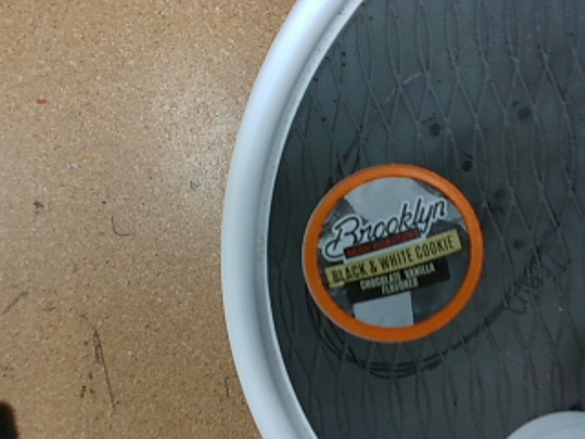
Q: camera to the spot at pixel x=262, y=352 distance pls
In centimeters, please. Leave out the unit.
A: 20.3
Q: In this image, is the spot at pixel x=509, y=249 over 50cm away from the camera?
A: No.
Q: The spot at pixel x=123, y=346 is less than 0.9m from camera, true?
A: Yes.
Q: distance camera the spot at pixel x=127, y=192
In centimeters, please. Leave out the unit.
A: 38.4
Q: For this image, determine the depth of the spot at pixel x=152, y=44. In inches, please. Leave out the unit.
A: 14.4
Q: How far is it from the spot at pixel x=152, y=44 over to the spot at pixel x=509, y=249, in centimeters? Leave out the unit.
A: 26.9
